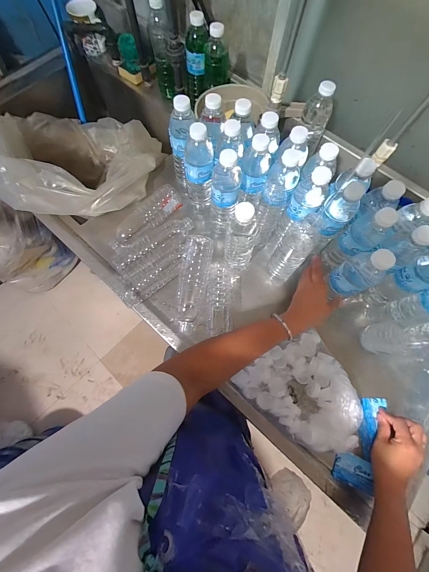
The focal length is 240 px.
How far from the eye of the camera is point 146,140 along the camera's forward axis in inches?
27.70

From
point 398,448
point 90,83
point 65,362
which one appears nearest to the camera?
point 398,448

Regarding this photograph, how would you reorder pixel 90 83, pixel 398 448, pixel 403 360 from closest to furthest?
1. pixel 398 448
2. pixel 403 360
3. pixel 90 83

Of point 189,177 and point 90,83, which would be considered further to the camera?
point 90,83

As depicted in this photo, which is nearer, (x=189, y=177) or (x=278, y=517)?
(x=278, y=517)

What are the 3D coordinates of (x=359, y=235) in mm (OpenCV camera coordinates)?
(274, -96, 444)

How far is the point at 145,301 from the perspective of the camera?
0.530 meters

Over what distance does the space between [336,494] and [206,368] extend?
1.140ft

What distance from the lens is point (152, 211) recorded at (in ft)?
1.890

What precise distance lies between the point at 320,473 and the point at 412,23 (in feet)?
3.401

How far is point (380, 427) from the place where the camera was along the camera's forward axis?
45.6cm

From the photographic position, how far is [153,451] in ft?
0.782

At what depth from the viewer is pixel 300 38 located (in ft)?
1.747

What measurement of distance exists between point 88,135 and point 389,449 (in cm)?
120.1

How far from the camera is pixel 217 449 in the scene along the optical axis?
30.1 centimetres

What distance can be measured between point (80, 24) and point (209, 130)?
2.157 feet

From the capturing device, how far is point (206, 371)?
374 mm

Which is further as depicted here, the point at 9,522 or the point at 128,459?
the point at 128,459

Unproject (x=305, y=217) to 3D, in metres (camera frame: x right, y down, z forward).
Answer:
(0.183, -0.139, 0.476)

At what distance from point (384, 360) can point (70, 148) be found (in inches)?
45.32

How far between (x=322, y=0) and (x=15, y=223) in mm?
1268

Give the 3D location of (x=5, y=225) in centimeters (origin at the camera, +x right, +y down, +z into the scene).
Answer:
(-88.7, -25.8, 99.8)

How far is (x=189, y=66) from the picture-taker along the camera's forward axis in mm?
612
